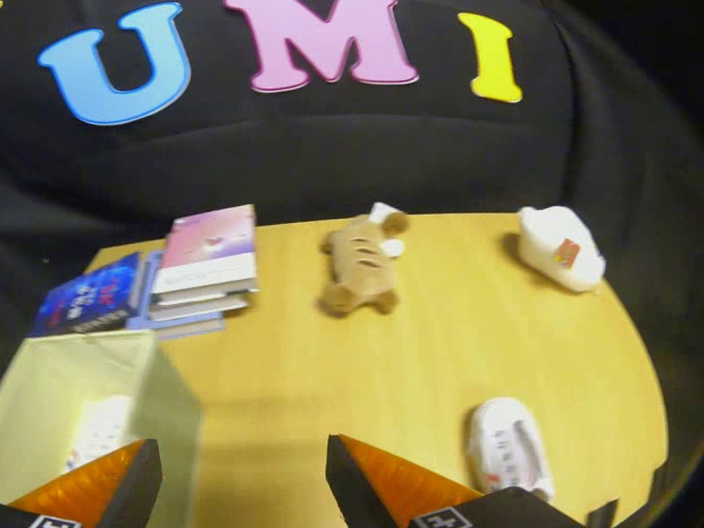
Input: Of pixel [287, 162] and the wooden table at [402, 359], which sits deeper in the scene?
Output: Pixel [287, 162].
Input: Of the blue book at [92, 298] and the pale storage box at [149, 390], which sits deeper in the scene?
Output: The blue book.
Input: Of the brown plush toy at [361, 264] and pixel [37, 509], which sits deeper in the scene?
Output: The brown plush toy at [361, 264].
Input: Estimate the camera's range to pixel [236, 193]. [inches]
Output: 29.0 in.
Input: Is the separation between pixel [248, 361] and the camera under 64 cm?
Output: Yep.
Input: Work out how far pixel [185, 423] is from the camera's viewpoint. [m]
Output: 0.309 m.
